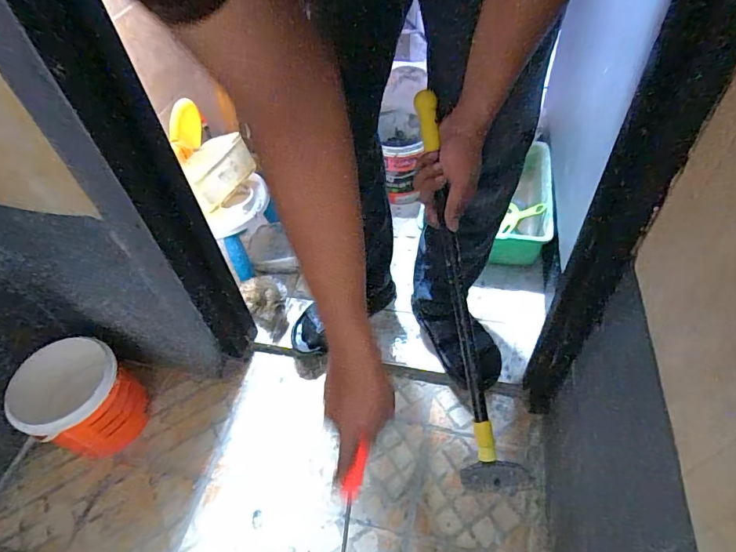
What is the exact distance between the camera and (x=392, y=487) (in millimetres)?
871

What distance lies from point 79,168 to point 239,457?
634 millimetres

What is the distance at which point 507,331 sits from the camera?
3.726 feet

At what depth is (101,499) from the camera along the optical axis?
2.927 ft

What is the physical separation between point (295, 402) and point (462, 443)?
36.7cm

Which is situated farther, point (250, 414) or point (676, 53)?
point (250, 414)

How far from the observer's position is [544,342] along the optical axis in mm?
817

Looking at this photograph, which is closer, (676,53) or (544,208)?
(676,53)

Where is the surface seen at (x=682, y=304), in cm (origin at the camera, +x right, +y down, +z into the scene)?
(28.4, 2.6, 40.9)

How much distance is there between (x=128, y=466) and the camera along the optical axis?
927mm

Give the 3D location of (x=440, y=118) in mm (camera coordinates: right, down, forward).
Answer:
(98, -212, 605)

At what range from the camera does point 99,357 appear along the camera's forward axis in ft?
2.846

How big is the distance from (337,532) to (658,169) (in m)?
0.770

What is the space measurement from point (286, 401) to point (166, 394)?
0.913 ft

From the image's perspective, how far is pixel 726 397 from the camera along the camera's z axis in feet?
1.072

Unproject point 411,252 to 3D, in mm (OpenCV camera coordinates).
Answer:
(122, -66, 1274)

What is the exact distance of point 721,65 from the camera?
1.245 ft

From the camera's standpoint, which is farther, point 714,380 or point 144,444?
point 144,444

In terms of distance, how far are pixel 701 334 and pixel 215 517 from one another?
0.858 metres

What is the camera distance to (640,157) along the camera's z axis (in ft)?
1.608

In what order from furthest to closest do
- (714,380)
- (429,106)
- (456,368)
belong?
1. (456,368)
2. (429,106)
3. (714,380)

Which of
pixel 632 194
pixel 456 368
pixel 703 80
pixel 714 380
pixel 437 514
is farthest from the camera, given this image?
pixel 456 368

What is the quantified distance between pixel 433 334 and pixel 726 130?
0.683 meters
